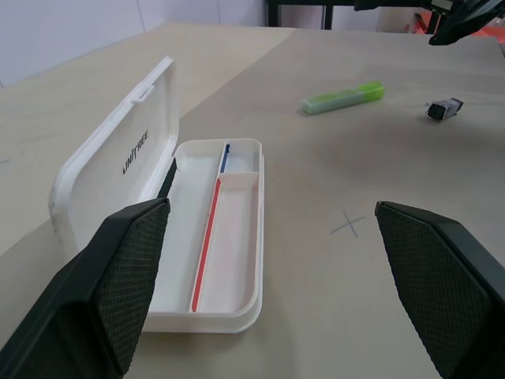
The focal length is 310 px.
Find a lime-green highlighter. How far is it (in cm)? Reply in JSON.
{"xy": [371, 91], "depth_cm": 36.4}
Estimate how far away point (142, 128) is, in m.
0.201
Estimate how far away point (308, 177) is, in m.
0.258
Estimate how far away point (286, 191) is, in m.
0.245
